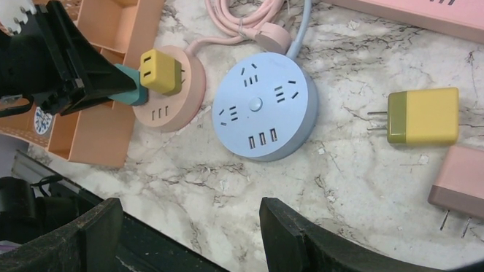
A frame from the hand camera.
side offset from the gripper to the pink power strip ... right: 19 centimetres
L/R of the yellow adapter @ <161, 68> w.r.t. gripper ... left
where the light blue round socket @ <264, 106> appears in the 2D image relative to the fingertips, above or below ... above
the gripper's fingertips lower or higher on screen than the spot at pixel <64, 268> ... higher
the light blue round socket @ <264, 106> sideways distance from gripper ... right: 7 centimetres
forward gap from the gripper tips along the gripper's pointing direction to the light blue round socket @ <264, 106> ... 16 centimetres
